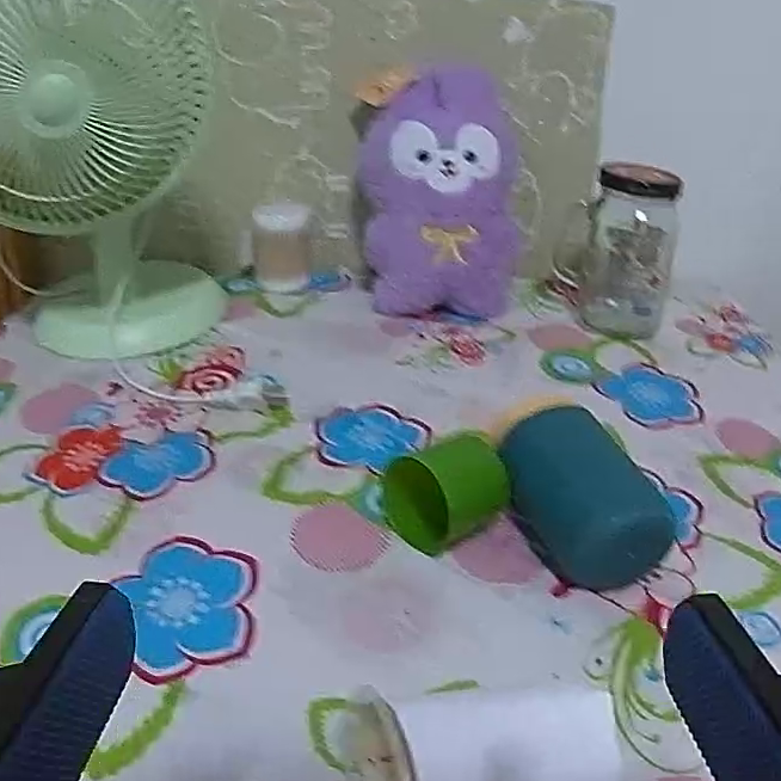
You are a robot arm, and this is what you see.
To bring the green desk fan located at 71,121 to the white cup located at 500,778, is the motion to the right or to the left in the image? Answer in JSON. Answer: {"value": "right"}
Which way does the cotton-swab tub located at 282,246 need to move relative to the camera to reach the white cup located at 500,778, farther or closer? Answer in JSON. Answer: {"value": "closer"}
If you start at the green desk fan located at 71,121 and move toward the green cup located at 443,487 in the picture, do you go down or up? Answer in JSON. Answer: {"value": "down"}
camera frame: the location of the white cup located at 500,778 relative to the green cup located at 443,487, as left/right, up/down, forward/back distances? Answer in centimeters. A rough figure will do. Use signs: + is left and down and forward. Answer in JSON. Answer: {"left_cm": -1, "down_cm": 7, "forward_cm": -16}
Please say whether the cotton-swab tub located at 282,246 appears left or right of the green cup located at 443,487 in the photo. Answer in JSON. Answer: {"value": "left"}
In terms of distance from the camera, is the purple plush toy located at 443,204 closer or farther than the white cup located at 500,778? Answer in JSON. Answer: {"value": "farther"}
Which way, up or down in the image, would the cotton-swab tub located at 282,246 have to slide to end up at the white cup located at 500,778? Answer in JSON. Answer: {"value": "down"}
The teal cup located at 584,503: which way does the cotton-swab tub located at 282,246 have to move to get there, right or left? Answer in JSON. Answer: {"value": "right"}
